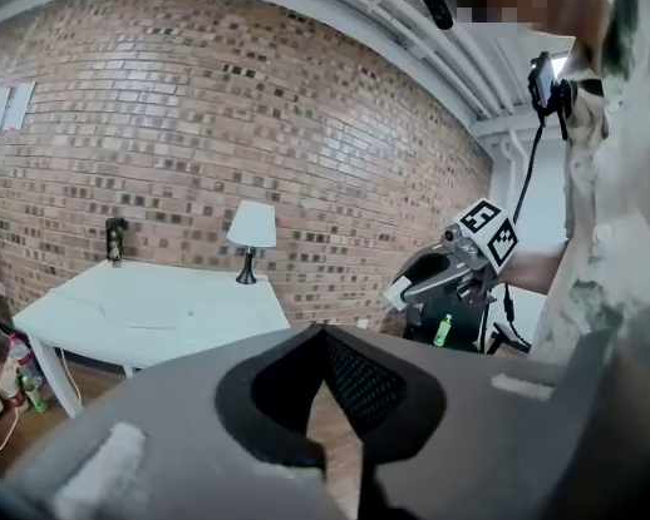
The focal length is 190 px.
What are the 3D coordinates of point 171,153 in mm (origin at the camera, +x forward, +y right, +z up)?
(601, -676, 449)

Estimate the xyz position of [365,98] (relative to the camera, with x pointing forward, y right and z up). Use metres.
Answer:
(0.914, 0.267, 0.997)

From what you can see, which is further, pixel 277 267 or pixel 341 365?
pixel 277 267

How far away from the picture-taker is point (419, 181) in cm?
127.8

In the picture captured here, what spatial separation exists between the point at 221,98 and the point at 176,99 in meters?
0.21

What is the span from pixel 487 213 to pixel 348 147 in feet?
3.04

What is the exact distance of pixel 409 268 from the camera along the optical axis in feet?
0.97

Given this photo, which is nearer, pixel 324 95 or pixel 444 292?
pixel 444 292

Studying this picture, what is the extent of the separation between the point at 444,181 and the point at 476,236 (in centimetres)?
160.0

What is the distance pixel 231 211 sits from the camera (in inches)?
31.45

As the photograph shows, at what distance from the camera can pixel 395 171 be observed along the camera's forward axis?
1151 millimetres

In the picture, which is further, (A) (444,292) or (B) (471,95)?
(B) (471,95)

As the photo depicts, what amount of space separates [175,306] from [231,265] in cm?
40.0

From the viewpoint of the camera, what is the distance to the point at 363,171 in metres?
1.04

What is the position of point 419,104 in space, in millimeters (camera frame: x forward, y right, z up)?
(1107, 769, 1199)

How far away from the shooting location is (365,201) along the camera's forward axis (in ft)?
3.64

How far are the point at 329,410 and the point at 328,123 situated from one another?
1459mm

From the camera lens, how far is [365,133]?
3.218ft

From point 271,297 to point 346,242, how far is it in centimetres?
58.0

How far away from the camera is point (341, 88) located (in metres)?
0.83

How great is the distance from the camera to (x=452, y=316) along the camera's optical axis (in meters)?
1.11

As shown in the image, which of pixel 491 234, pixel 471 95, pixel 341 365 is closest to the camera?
pixel 341 365

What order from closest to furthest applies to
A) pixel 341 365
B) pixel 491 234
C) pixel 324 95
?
1. pixel 341 365
2. pixel 491 234
3. pixel 324 95
